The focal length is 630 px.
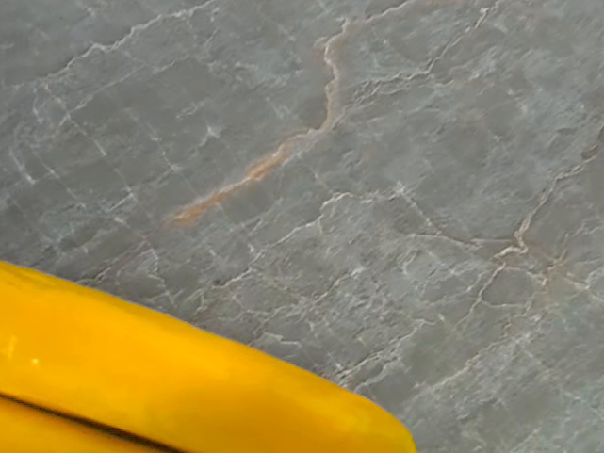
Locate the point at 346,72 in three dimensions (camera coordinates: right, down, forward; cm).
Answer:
(2.2, -6.2, 29.3)

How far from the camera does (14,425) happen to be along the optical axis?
0.17 meters

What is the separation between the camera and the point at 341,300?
0.779 feet

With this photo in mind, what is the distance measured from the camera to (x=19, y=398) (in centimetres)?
17.9

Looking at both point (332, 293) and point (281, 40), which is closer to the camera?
point (332, 293)

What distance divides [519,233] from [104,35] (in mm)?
193

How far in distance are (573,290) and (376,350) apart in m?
0.08

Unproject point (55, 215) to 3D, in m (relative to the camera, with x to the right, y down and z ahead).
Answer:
(-0.088, -0.002, 0.258)

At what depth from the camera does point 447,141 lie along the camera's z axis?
0.27 metres

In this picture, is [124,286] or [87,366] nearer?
[87,366]

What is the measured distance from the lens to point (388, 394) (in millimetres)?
219

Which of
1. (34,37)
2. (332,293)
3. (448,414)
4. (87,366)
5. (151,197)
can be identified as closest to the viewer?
(87,366)

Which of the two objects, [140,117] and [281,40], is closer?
[140,117]

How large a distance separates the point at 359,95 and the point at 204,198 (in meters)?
0.08

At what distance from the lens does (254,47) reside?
0.983ft

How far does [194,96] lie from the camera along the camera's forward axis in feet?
0.94

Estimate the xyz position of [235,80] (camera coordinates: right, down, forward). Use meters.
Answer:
(-0.025, -0.056, 0.290)

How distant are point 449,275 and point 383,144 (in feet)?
0.21

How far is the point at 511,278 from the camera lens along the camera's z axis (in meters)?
0.24

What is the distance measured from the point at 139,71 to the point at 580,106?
0.19 m

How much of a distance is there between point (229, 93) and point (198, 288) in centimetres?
8.6

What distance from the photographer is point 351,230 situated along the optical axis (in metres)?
0.25

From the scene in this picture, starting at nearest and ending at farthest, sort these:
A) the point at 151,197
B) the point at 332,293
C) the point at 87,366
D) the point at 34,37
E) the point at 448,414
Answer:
the point at 87,366 < the point at 448,414 < the point at 332,293 < the point at 151,197 < the point at 34,37
